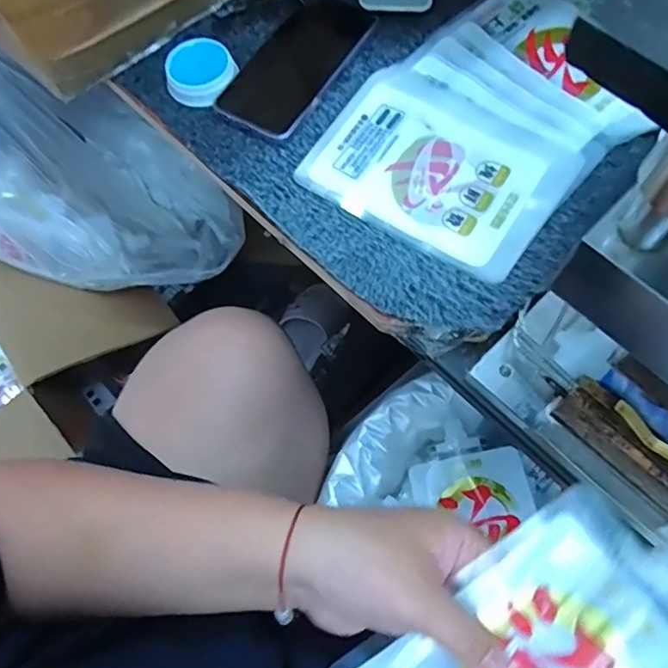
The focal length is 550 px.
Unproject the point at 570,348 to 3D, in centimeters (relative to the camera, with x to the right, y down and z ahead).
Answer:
(16.3, 1.0, 37.8)

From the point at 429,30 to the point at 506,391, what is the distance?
33.8 cm

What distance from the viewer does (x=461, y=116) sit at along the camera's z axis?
46.5 centimetres

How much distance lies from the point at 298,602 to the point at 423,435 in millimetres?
298

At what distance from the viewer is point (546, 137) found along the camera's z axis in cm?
44.8

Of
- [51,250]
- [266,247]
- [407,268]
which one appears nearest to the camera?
[407,268]

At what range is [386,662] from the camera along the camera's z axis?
0.956 feet

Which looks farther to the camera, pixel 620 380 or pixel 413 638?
pixel 620 380

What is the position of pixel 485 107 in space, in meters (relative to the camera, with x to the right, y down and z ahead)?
(0.127, -0.190, 0.468)

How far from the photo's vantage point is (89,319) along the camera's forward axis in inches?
32.86

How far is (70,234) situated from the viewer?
0.677 meters

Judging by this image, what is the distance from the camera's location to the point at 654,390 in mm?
279

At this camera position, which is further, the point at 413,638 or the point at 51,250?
the point at 51,250

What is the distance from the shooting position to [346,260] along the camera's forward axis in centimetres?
42.6

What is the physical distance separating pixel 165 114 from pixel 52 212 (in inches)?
10.80

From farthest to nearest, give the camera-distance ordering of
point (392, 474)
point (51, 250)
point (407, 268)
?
point (51, 250) > point (392, 474) > point (407, 268)

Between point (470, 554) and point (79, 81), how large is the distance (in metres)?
0.486

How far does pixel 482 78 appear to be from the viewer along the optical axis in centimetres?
48.0

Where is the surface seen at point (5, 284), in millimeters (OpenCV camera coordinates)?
(-471, -71, 790)

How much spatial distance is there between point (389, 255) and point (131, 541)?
26.7 cm

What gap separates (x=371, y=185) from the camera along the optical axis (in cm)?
44.4

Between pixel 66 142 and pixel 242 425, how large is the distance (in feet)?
1.375
